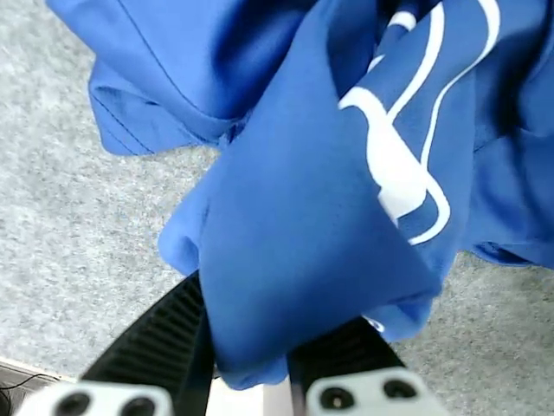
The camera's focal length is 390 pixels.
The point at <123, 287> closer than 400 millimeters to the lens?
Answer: yes
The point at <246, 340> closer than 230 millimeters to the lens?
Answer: yes
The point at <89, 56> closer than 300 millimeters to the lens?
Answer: yes
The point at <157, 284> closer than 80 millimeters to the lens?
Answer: no
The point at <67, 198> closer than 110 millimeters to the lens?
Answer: no
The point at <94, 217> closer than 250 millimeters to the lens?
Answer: yes
